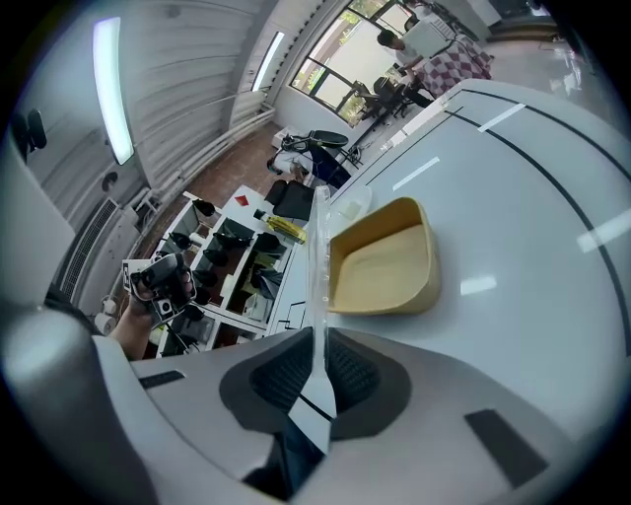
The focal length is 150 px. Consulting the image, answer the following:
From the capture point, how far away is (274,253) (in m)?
2.112

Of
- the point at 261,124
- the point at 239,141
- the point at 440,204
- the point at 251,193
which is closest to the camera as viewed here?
the point at 440,204

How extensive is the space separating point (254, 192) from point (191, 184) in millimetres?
1385

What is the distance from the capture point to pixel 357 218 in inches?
11.59

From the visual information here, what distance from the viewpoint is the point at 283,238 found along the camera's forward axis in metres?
1.957

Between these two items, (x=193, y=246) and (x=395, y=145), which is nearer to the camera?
(x=395, y=145)

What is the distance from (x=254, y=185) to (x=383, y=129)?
10.191ft

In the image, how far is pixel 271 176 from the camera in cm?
303.4

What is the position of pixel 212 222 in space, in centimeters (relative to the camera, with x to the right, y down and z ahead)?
(-165.8, -51.4, 204.4)

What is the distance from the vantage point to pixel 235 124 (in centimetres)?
262.6

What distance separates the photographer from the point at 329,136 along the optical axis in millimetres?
1589

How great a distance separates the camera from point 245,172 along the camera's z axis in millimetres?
2694

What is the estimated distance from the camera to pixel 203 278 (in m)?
1.251

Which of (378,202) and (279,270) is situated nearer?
(378,202)

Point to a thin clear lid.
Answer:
(317,265)

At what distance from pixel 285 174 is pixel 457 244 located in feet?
12.562

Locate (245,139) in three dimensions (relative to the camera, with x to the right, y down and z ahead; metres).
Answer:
(-1.810, -2.860, 2.951)

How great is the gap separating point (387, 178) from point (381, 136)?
3537 mm
